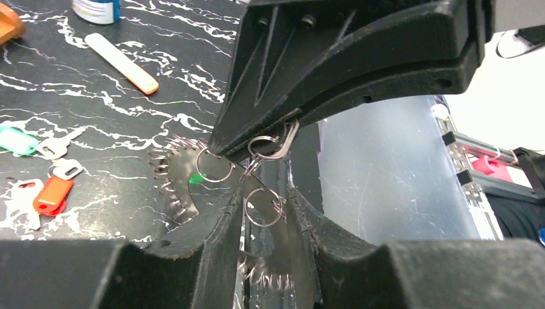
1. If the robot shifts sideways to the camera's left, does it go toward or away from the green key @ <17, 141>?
Toward
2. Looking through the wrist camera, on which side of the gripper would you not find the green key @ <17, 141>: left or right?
Right
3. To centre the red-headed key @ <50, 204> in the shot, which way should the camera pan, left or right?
Left
